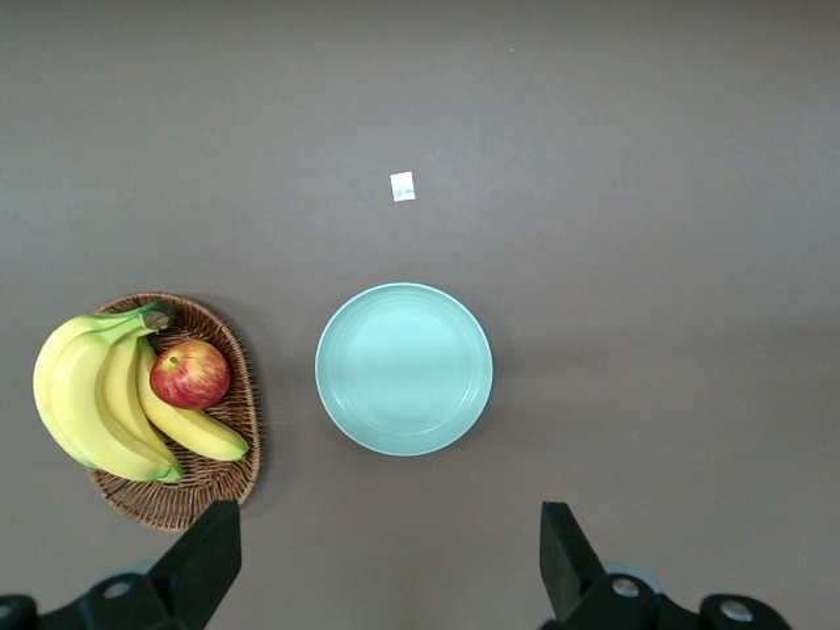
(1) From the camera's view, the red-yellow apple at 190,374 is not on which side of the small white tag at 403,180: left or right? Format: JSON
Solution: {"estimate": "right"}
(2) Is the small white tag at 403,180's center x pixel coordinate less than the red-yellow apple at 190,374's? Format: JSON
Solution: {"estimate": "no"}
(3) If I'm setting the mint-green plate at 403,360 down, will it need more room than the red-yellow apple at 190,374? Format: JSON
Solution: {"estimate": "yes"}
